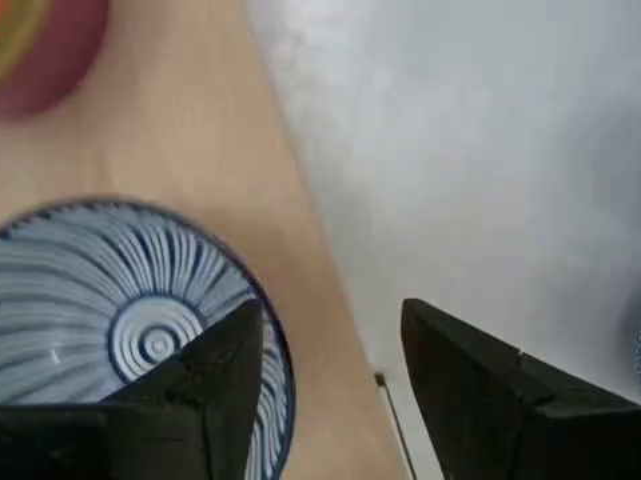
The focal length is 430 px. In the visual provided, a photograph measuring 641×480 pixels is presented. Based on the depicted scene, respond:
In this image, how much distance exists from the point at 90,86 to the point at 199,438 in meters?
0.17

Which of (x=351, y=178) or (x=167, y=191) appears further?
(x=351, y=178)

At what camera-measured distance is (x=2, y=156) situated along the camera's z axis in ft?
0.58

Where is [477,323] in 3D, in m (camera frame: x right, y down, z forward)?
(0.115, 0.062, 0.326)

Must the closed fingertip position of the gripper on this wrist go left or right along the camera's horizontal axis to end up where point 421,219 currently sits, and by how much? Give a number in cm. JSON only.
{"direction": "right", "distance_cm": 7.0}

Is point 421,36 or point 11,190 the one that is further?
point 421,36

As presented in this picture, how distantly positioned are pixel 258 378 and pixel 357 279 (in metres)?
0.23

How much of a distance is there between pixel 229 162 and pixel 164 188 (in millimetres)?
29

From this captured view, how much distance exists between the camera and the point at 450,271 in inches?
12.77

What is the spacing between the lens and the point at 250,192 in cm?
17.7

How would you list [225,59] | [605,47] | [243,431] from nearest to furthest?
[243,431], [225,59], [605,47]

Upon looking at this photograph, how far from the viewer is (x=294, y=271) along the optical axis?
18.2cm

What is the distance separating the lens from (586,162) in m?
0.32

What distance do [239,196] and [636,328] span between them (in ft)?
1.02

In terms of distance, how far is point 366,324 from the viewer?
12.90 inches

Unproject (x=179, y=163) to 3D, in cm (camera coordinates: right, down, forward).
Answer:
(-5.8, -3.2, 17.6)

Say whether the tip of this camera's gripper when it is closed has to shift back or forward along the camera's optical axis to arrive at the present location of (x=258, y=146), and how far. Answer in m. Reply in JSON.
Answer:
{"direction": "forward", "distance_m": 0.066}

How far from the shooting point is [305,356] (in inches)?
7.31

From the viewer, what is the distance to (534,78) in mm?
317

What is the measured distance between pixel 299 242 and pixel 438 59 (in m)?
0.21

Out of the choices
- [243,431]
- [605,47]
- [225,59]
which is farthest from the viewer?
[605,47]

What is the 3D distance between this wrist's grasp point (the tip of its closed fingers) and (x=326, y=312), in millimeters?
76

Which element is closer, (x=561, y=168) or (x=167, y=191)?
(x=167, y=191)

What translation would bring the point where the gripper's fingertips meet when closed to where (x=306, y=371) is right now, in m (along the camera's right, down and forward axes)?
(-0.009, 0.037, 0.077)

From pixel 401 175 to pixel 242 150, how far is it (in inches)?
6.77

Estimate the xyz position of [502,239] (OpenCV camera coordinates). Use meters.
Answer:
(0.132, 0.000, 0.322)

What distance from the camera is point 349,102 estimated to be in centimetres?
31.9
